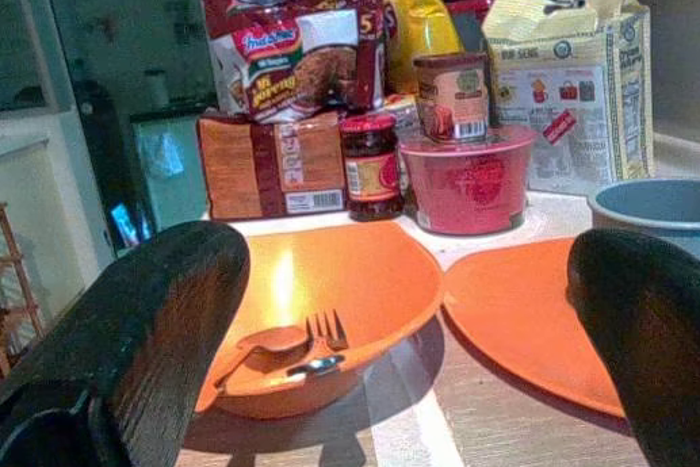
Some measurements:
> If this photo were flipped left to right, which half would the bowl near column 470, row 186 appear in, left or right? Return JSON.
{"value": "left"}
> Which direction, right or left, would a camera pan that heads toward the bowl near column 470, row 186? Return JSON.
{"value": "right"}
